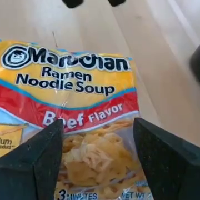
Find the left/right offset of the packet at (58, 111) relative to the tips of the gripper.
I'd say 24 millimetres left.
